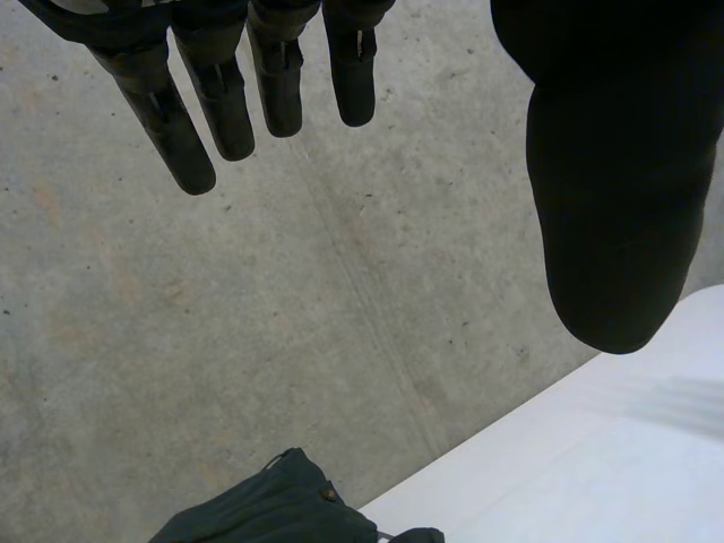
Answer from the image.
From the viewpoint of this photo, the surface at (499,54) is 81 cm away.
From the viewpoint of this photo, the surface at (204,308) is 63 cm away.
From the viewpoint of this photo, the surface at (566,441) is 58 cm away.
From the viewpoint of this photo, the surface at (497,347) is 75 cm away.
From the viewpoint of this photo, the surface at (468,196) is 76 cm away.
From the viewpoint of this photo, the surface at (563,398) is 70 cm away.
